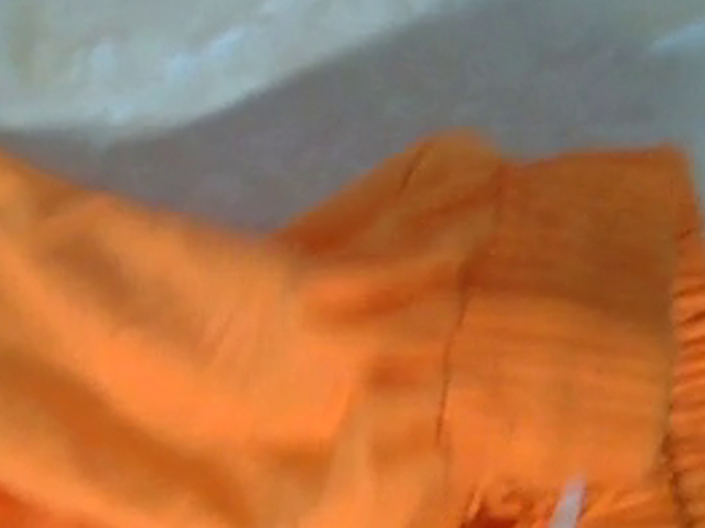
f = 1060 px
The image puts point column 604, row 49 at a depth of 31 cm.
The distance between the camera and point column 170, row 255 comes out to 30 cm.
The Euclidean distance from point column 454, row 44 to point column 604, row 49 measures 5 cm.
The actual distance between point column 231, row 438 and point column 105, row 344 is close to 5 cm.
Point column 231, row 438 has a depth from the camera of 28 cm.
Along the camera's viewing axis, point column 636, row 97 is 30 cm out.
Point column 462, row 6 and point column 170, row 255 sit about 12 cm from each other.
